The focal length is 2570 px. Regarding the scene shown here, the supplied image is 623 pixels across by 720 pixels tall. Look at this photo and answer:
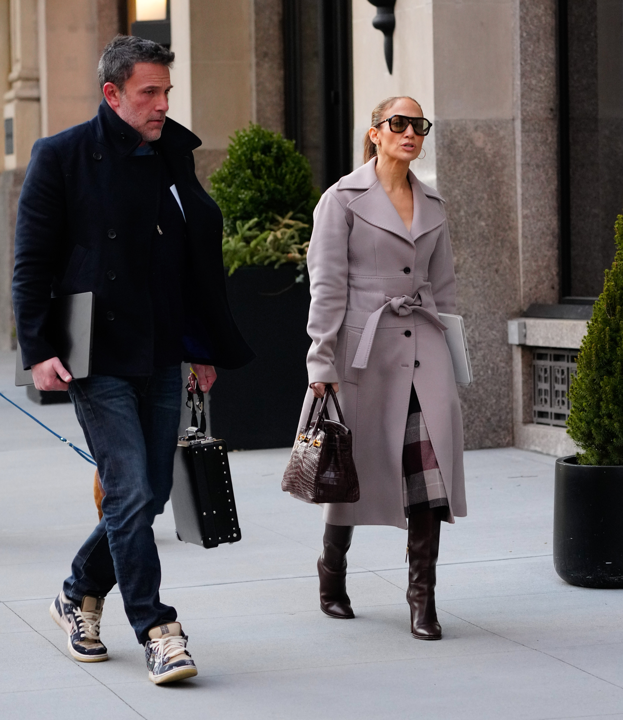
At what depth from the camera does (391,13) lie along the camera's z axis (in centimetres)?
1819

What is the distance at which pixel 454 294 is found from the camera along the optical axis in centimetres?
1009

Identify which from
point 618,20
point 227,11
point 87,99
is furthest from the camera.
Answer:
point 87,99

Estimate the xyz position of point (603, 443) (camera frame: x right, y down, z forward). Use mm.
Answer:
(1209, 345, 10656)

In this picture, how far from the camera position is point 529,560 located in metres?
11.8

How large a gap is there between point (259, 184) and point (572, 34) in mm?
2481

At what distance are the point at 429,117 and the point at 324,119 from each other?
6.81 meters

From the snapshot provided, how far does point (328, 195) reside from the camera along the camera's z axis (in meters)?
9.70

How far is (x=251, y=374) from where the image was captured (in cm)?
1825

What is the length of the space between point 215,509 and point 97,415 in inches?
22.8

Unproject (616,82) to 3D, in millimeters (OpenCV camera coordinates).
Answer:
(1998, -1820, 16844)

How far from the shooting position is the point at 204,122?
25.2 metres

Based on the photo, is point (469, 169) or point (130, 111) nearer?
point (130, 111)

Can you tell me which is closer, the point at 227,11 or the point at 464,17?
the point at 464,17

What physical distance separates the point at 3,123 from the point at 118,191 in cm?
3302

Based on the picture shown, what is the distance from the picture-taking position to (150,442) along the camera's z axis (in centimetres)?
875

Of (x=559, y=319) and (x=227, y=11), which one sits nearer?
(x=559, y=319)

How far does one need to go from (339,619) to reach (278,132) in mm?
10783

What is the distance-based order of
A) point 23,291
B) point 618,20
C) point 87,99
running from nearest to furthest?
1. point 23,291
2. point 618,20
3. point 87,99

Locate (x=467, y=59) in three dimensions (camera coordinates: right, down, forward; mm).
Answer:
(1053, -2034, 17391)

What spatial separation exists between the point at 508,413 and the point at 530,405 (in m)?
0.20

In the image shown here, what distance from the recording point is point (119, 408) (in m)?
8.39

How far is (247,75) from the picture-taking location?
2556cm
